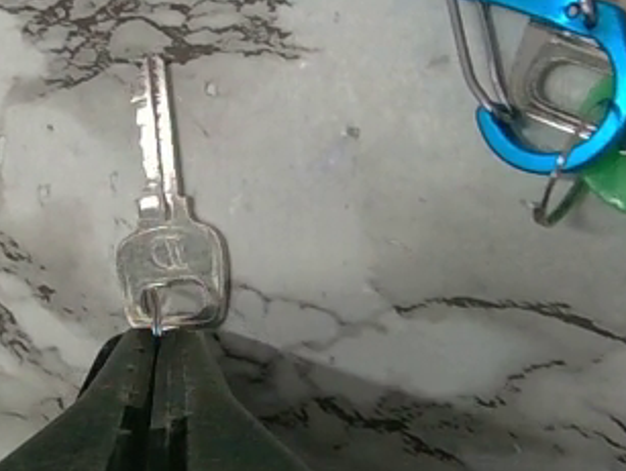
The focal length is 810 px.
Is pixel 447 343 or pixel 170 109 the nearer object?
pixel 447 343

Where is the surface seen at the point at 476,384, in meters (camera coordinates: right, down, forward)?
(0.025, 0.023, 0.127)

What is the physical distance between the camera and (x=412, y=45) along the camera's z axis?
0.13 meters

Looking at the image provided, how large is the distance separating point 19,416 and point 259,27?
103 mm

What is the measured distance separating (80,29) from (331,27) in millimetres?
58

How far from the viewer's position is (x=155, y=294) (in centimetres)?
15.4

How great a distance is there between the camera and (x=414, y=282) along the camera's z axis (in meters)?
0.13

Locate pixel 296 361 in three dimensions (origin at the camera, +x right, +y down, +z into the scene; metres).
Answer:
(-0.003, 0.022, 0.141)

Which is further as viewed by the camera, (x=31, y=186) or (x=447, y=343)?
(x=31, y=186)

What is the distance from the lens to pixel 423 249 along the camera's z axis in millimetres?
130

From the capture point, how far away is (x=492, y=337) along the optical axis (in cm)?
12.6

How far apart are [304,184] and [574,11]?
1.95 inches

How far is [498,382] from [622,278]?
23 millimetres

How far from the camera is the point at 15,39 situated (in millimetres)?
171

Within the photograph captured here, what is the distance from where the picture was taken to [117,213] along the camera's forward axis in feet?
0.52

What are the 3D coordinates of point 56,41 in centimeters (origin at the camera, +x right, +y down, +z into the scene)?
(-5.5, -4.1, 16.5)

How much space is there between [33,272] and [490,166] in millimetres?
101

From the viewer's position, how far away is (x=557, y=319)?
12.1cm

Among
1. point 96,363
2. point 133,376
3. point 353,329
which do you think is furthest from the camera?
point 96,363

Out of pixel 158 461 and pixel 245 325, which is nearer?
pixel 158 461

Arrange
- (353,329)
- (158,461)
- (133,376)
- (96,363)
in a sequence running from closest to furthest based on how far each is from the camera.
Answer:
(158,461) → (133,376) → (353,329) → (96,363)

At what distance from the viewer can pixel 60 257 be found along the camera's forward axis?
6.58 inches

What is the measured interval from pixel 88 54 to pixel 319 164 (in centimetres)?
5.8
